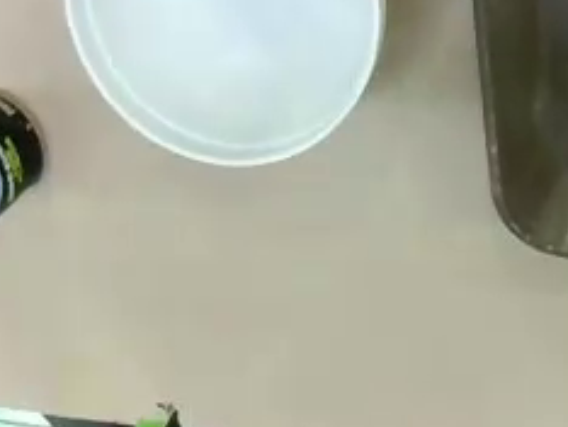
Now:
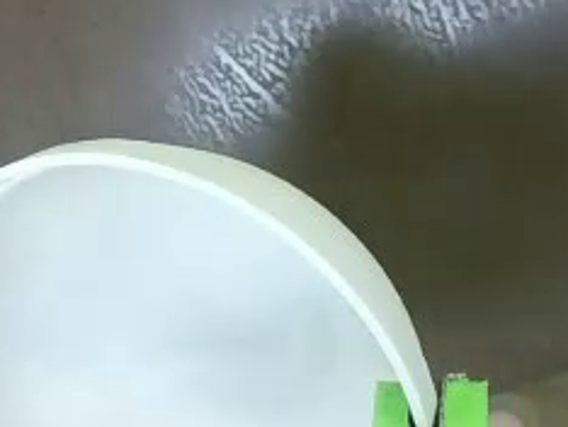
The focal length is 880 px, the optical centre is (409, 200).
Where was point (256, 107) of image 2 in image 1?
out of view
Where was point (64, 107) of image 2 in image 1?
out of view
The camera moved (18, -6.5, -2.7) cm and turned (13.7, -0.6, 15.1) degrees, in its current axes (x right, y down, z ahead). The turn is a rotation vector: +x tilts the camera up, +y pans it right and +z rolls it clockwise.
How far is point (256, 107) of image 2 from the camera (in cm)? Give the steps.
In image 1: out of view, so can't triangulate
Depth ~ 29.3 cm
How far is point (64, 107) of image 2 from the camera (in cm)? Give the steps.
In image 1: out of view, so can't triangulate
Depth ~ 30.3 cm
